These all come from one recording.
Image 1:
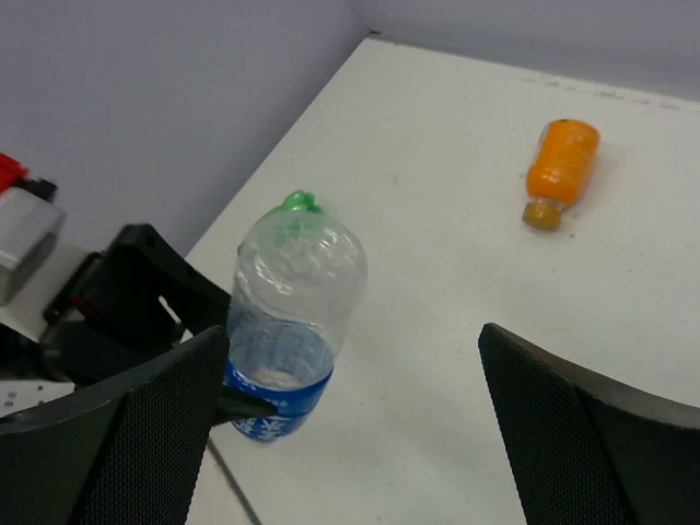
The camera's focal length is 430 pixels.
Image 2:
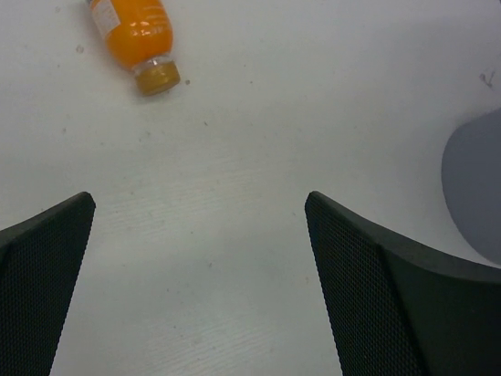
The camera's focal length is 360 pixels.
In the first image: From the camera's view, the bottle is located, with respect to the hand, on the right.
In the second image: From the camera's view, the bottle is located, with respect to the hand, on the left.
